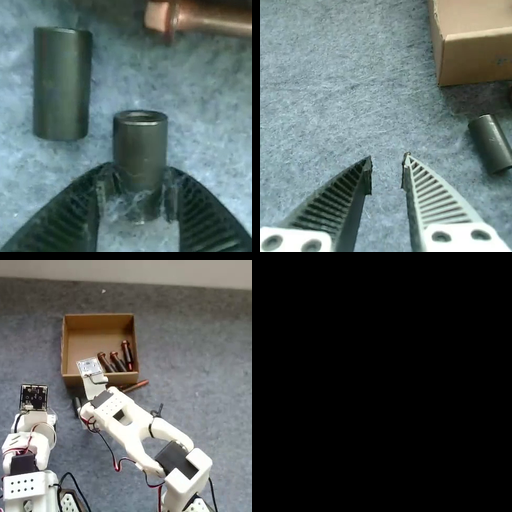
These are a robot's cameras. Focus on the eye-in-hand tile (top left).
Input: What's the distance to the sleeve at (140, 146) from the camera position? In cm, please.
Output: 10 cm
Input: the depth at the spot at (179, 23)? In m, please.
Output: 0.09 m
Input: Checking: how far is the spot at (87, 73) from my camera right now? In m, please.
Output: 0.10 m
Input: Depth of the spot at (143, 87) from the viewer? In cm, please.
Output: 11 cm
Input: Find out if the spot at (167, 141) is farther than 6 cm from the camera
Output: yes
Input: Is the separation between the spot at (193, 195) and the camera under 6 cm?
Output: no
